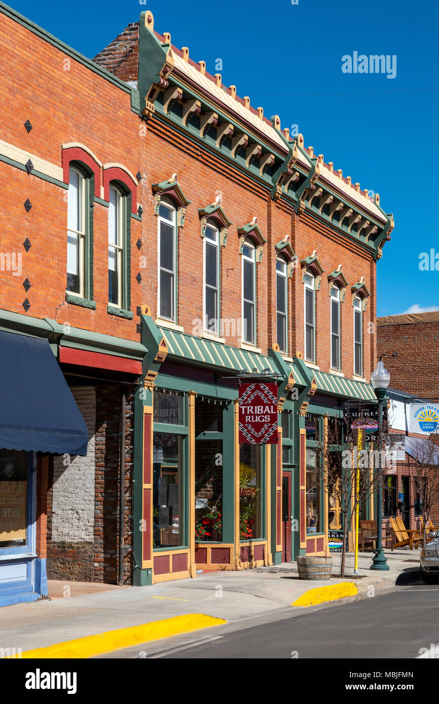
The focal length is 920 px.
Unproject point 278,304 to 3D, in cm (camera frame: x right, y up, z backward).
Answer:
(153, 123, -2386)

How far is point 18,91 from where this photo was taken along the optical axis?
1480 centimetres

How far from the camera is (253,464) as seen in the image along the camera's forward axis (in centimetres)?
2189

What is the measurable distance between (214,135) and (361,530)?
558 inches

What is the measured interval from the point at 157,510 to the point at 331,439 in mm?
7837

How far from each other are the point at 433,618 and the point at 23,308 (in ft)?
25.6

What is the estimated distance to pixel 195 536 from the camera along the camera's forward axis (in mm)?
20266

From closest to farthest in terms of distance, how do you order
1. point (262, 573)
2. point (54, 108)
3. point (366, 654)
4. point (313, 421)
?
point (366, 654) → point (54, 108) → point (262, 573) → point (313, 421)

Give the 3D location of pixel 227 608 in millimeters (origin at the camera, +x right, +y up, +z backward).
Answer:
(124, -4064, -14570)

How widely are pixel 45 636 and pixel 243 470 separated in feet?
34.4

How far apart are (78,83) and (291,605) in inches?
389

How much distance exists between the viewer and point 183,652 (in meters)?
10.8

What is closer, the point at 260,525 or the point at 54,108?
the point at 54,108

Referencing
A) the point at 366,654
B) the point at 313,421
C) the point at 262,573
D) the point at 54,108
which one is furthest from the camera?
the point at 313,421

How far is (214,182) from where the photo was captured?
67.8 feet

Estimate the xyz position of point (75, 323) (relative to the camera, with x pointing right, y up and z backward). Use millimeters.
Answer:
(-2469, 483, -15812)

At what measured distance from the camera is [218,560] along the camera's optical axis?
20203mm

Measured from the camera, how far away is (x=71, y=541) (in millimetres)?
17484

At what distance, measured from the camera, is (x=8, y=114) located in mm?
14555

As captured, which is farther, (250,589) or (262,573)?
(262,573)

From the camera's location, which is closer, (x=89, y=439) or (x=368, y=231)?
(x=89, y=439)

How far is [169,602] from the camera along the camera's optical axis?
14797 millimetres

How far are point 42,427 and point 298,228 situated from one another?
502 inches
